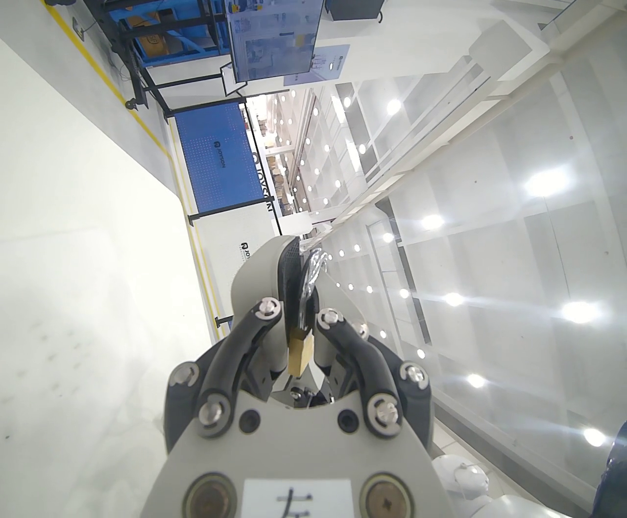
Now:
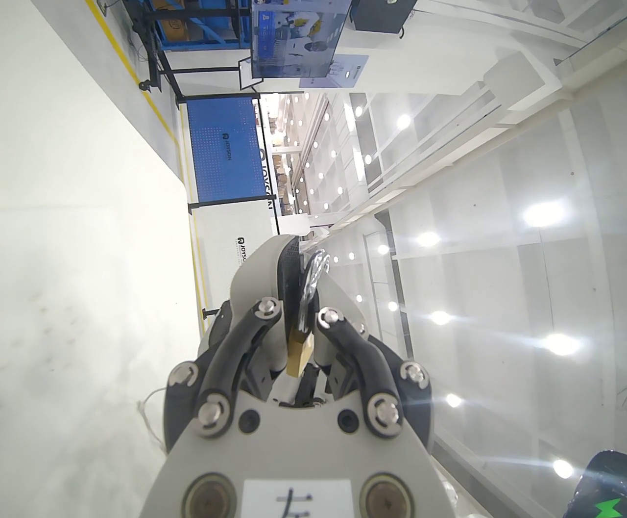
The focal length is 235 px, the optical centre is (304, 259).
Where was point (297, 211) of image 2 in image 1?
[297, 209]
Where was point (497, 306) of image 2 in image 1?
[510, 281]
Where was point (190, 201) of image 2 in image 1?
[189, 213]
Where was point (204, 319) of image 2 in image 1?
[218, 327]
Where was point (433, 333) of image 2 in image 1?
[448, 315]
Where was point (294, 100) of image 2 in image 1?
[281, 99]
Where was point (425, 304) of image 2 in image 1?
[437, 288]
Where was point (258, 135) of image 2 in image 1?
[249, 139]
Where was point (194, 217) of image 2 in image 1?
[195, 228]
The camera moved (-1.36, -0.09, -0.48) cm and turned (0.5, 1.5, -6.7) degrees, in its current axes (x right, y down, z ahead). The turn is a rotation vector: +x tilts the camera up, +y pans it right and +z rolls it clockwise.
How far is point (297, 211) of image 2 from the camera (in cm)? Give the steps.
Same point in image 1: (297, 209)
Lens distortion: small
Without the rotation = (297, 209) rotated by (-0.5, -1.5, 6.7) degrees = (297, 210)
Shift in y = 210 - 211 = -1 px, too small to triangulate
Depth ≈ 696.0 cm
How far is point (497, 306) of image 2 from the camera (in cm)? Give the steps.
Same point in image 1: (510, 281)
Lens distortion: too large to triangulate
Depth ≈ 396.1 cm
